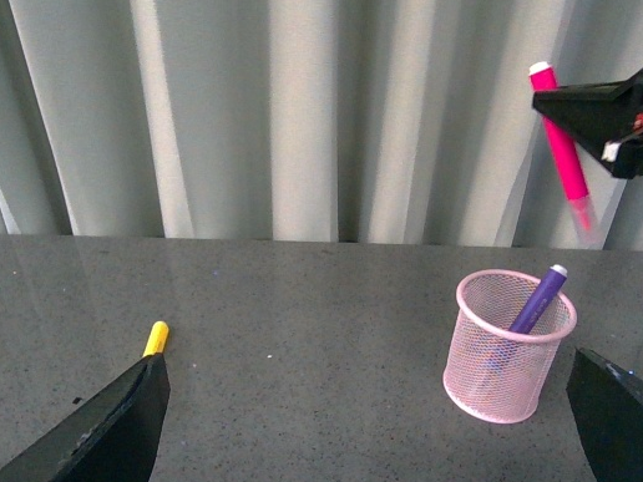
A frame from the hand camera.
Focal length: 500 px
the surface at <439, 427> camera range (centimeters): 39.4
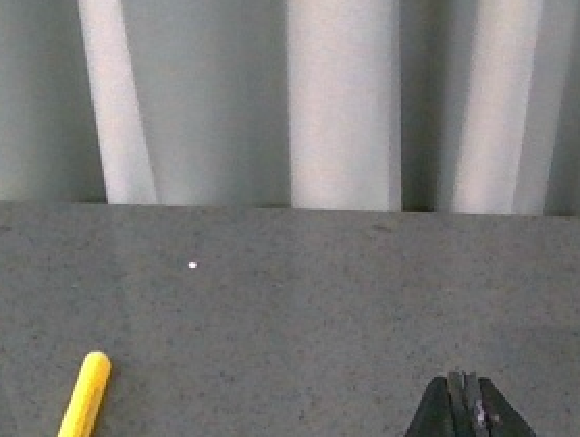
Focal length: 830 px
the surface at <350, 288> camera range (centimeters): 56.5
